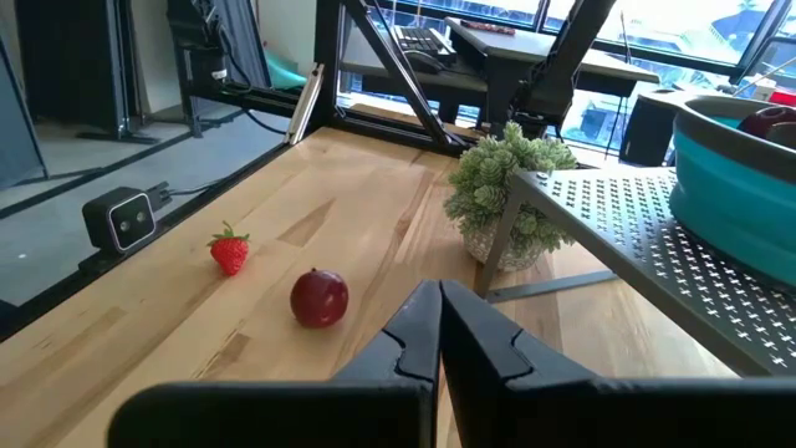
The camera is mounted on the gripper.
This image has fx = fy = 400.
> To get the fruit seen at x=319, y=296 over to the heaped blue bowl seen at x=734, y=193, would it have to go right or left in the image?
right
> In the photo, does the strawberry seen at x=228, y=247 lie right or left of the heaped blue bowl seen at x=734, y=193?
left
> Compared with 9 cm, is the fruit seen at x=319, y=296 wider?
no
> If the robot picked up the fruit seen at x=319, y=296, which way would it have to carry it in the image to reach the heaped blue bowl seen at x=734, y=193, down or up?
up
